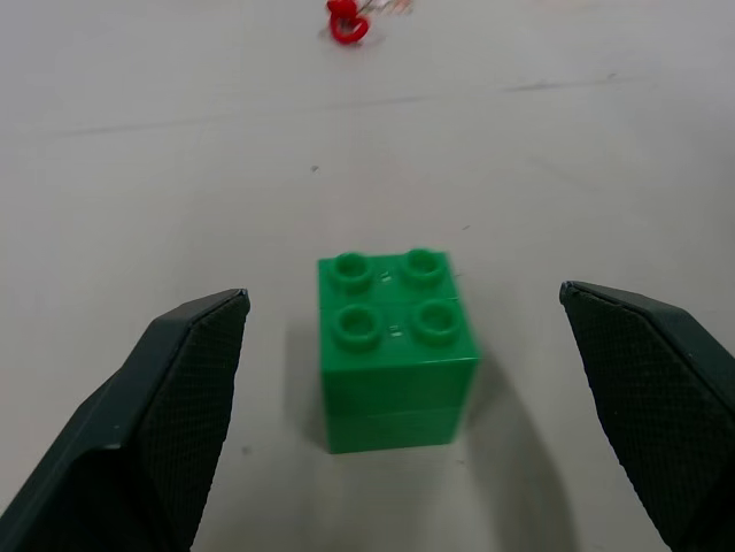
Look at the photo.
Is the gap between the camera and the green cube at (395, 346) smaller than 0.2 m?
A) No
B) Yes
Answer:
B) Yes
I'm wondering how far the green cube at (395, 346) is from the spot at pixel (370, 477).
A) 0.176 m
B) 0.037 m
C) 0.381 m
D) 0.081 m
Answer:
B) 0.037 m
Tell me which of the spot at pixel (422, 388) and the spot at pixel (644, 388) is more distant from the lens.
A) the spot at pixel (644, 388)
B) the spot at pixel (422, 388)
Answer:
B) the spot at pixel (422, 388)
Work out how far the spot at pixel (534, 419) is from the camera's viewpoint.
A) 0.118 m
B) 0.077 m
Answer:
A) 0.118 m
